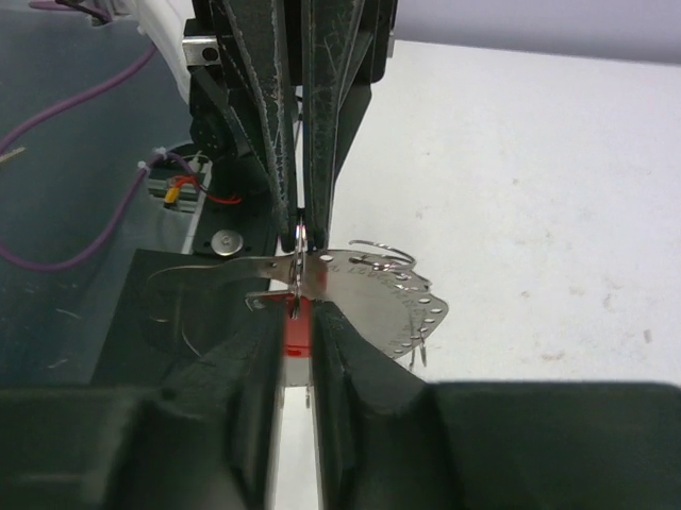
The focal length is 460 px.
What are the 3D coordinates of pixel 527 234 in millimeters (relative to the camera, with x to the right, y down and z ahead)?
(188, -21, 483)

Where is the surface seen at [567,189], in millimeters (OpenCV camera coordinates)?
(245, -71, 516)

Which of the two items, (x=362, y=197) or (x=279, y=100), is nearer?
(x=279, y=100)

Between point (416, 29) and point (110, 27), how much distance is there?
417mm

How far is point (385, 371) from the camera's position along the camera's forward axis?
8.9cm

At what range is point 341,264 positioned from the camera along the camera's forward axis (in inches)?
6.05

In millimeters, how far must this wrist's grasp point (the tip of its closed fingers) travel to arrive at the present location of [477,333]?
311

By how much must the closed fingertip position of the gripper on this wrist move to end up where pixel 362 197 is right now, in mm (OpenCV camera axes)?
(36, -79, 342)

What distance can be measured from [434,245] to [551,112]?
0.26 metres

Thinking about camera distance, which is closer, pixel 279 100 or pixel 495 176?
pixel 279 100

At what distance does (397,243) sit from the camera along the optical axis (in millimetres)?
465

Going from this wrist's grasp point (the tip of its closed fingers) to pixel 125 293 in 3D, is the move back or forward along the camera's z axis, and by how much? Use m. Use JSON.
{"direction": "forward", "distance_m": 0.261}

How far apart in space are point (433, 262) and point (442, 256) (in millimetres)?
12

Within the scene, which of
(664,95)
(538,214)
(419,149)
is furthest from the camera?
(664,95)

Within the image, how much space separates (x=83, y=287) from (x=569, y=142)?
1.796 feet

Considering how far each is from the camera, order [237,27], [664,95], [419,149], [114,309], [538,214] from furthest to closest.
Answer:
1. [664,95]
2. [419,149]
3. [538,214]
4. [114,309]
5. [237,27]

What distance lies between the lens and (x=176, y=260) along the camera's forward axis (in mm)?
430

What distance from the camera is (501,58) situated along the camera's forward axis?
24.48 inches

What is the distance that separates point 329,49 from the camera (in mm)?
121

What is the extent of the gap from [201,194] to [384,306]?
345mm

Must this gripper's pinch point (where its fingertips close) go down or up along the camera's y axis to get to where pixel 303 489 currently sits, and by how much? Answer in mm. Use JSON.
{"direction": "down", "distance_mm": 159}

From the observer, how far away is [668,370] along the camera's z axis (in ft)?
1.38

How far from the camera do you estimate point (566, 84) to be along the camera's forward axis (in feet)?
1.98

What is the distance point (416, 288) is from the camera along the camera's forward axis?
0.17 m

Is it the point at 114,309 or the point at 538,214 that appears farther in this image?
the point at 538,214

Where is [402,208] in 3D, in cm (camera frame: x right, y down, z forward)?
(6.4, -4.8, 48.7)

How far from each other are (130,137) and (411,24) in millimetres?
397
